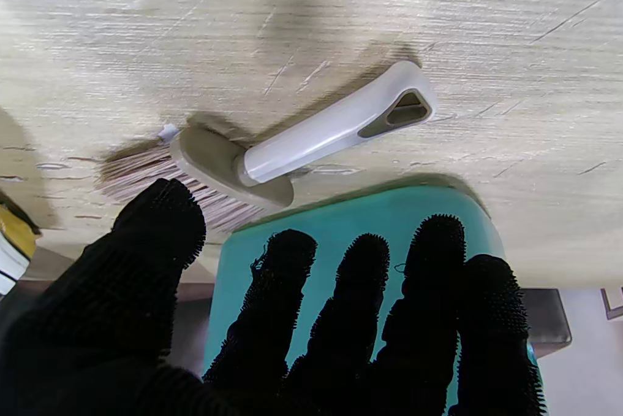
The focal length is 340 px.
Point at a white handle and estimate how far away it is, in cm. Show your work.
Pixel: (334, 130)
Endpoints: (244, 155), (430, 84)
Size in pixels = √((430 - 244)² + (155 - 84)²) = 199 px
Actual size ≈ 9.2 cm
Distance from the camera = focal length × actual size / size in pixels = 340 × 9.2 / 199 = 15.7 cm
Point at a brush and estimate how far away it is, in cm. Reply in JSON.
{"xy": [234, 176], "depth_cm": 17.4}
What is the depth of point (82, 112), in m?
0.157
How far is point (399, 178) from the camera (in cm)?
21.3
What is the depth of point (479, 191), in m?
0.230
